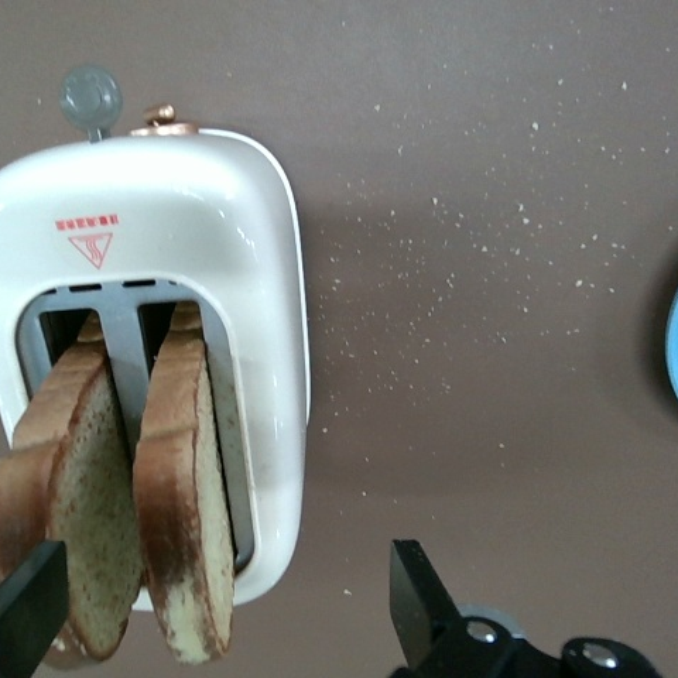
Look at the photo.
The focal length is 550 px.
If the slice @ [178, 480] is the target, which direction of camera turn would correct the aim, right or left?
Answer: left
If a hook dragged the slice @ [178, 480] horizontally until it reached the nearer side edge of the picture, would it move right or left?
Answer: left
